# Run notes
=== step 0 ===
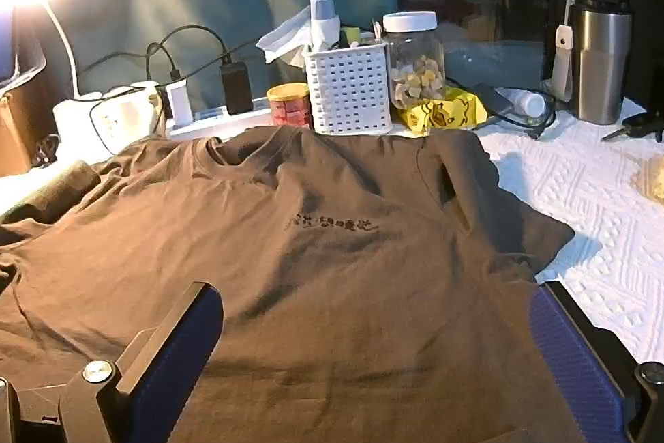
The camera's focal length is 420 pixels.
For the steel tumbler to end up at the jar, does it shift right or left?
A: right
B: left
B
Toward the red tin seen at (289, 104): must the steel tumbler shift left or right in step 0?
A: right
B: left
B
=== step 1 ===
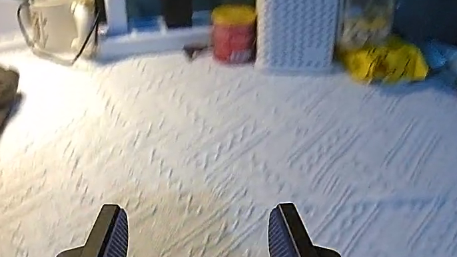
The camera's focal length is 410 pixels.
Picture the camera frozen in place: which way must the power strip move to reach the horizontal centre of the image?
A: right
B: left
A
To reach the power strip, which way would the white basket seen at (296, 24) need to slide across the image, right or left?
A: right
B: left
B
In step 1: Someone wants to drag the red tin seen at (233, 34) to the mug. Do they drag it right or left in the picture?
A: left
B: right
A
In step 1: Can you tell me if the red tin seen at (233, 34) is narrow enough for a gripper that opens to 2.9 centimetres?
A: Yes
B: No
B
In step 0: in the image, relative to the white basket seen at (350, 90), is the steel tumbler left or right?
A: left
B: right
B
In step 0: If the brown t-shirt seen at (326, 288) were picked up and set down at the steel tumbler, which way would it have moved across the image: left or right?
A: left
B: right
B
